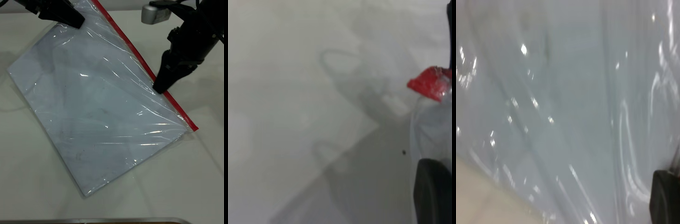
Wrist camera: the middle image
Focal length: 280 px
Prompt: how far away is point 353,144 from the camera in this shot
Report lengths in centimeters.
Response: 27.7 cm

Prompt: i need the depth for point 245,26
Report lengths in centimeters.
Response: 30.8 cm

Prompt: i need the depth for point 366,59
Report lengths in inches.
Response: 13.1 in

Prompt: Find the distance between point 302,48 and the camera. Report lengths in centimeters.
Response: 31.6 cm

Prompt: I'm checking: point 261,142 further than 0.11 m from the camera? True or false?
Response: True

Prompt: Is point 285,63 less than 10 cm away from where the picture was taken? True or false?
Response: False

